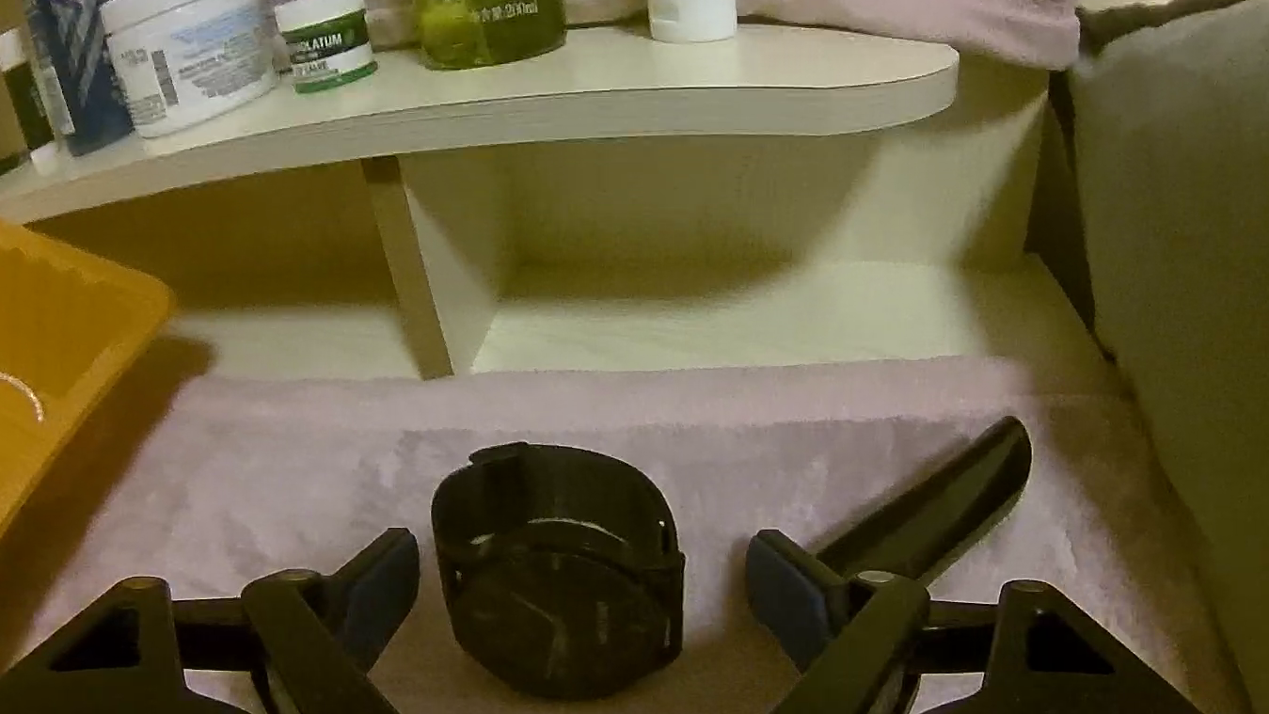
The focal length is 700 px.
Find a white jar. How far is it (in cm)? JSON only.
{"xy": [188, 39], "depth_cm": 19.6}
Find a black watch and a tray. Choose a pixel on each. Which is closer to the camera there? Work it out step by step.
Black watch: pixel (560, 561), depth: about 12.3 cm
Tray: pixel (68, 327), depth: about 22.8 cm
Depths: 12.3 < 22.8
Answer: black watch
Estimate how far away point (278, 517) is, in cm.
19.4
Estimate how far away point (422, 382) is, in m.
0.237
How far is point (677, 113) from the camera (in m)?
0.163
